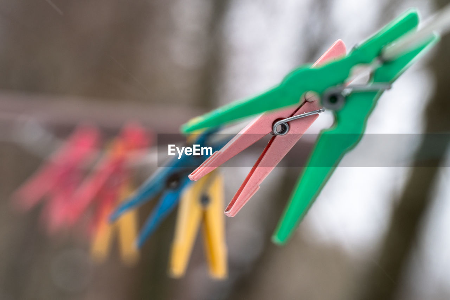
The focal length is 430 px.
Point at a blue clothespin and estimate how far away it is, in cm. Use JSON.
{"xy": [166, 185], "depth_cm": 18.5}
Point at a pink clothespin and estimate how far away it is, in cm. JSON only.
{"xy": [272, 145], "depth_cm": 13.7}
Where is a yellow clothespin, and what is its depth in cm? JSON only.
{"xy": [212, 226], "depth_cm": 19.8}
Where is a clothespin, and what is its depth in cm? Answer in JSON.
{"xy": [333, 100], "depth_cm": 12.5}
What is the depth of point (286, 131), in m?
0.137
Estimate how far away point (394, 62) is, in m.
0.123
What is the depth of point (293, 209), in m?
0.128
